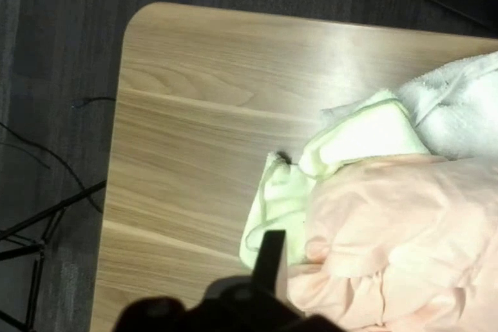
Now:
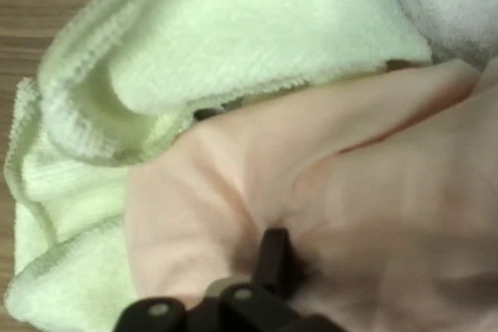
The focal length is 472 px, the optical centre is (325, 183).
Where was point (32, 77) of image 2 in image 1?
[275, 151]
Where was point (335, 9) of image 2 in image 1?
[396, 138]
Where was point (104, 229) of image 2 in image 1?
[295, 215]
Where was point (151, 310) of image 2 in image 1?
on the gripper
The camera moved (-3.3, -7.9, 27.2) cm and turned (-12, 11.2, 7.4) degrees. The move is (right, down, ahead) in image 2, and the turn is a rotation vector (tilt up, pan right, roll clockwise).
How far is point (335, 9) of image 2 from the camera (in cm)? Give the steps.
Match in image 1: (396, 138)
Lens distortion: small
Without the rotation = (396, 138) rotated by (12, -11.2, -7.4) degrees = (291, 32)
Shift in x = 291 − 335 = -44 px
Pixels from centre = 291 − 325 = -34 px
Depth = (focal length × move right − pixels from centre × move ahead) ÷ shift = (472 × (-3.3) − (-34) × 27.2) ÷ (-44) = (-1557.6 − (-924.8)) ÷ (-44) = -632.8 ÷ (-44) = 14.4 cm
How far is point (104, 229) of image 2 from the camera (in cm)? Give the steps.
Match in image 1: (295, 215)
Lens distortion: small
Without the rotation = (295, 215) rotated by (12, -11.2, -7.4) degrees = (197, 125)
Shift in y = 125 − 229 = -104 px
Pixels from centre = 125 − 183 = -58 px
Depth = (focal length × move down − pixels from centre × move ahead) ÷ shift = (472 × (-7.9) − (-58) × 27.2) ÷ (-104) = (-3728.8 − (-1577.6)) ÷ (-104) = -2151.2 ÷ (-104) = 20.7 cm
